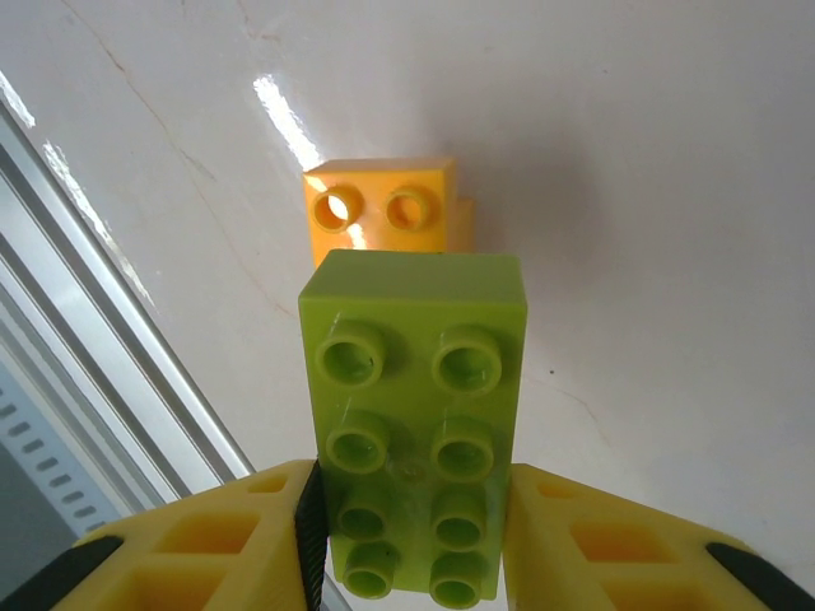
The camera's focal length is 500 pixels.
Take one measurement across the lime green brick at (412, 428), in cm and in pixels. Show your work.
Physical size ≈ 3.2 cm
Edges: (314, 426), (513, 432)
Apparent size = sqrt((513 - 314)^2 + (432 - 426)^2) = 199 px
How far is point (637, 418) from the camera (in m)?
0.176
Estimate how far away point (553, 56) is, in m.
0.144
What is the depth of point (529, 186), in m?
0.158
